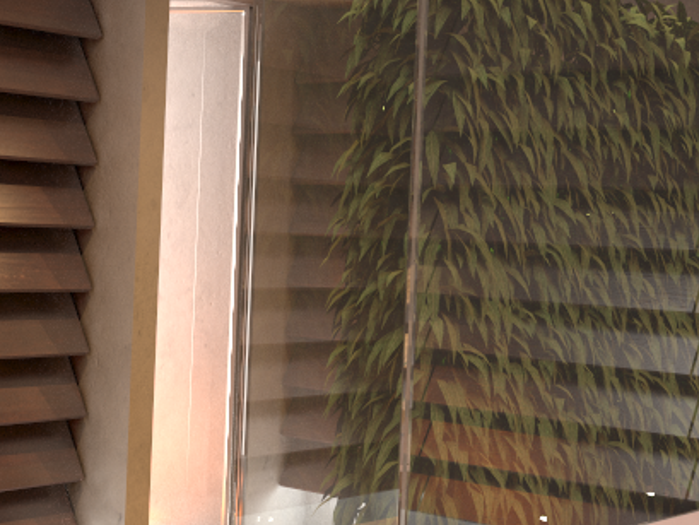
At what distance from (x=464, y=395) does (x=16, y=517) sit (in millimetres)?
2225

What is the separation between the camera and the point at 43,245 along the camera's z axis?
14.5 feet

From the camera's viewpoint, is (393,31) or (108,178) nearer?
(393,31)

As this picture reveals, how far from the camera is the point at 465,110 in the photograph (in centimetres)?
251

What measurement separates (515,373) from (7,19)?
2.16 m

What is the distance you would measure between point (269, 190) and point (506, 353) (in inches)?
19.5

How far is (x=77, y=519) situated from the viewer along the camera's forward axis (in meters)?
4.54

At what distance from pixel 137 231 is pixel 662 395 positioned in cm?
182

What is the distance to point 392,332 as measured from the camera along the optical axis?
2.42 m

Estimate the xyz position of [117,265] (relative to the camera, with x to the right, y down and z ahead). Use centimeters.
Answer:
(-69, 1, 444)

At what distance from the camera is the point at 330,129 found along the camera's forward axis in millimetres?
2504

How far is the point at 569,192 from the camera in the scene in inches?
110

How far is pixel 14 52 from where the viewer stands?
4296mm

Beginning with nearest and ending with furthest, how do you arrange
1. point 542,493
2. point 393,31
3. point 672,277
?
point 393,31 → point 542,493 → point 672,277

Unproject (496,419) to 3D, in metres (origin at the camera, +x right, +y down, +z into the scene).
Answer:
(0.25, 0.27, 2.62)

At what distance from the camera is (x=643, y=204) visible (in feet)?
9.88

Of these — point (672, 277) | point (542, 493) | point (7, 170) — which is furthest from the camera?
point (7, 170)

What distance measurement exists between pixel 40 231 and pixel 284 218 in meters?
2.05

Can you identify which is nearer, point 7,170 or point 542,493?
point 542,493

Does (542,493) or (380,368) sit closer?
(380,368)

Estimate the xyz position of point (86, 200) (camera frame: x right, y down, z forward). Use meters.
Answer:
(-0.79, -0.19, 4.53)

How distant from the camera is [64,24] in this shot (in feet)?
14.3

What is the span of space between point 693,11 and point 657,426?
843 millimetres
